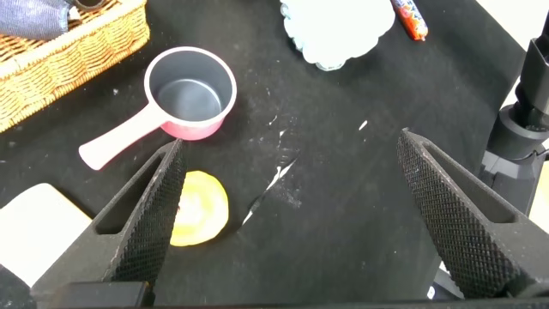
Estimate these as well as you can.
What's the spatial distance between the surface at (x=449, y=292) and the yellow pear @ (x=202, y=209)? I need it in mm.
367 mm
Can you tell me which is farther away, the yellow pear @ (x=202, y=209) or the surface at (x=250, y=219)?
the surface at (x=250, y=219)
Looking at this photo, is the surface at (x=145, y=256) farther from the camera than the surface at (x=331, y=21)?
no
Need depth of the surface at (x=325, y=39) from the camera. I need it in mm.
346 mm
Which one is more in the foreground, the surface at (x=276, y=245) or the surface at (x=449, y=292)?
the surface at (x=276, y=245)
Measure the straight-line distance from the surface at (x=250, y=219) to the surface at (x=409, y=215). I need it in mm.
227 mm
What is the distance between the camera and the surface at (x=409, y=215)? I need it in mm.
380 mm
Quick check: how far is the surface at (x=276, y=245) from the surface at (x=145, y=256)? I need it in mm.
242 mm
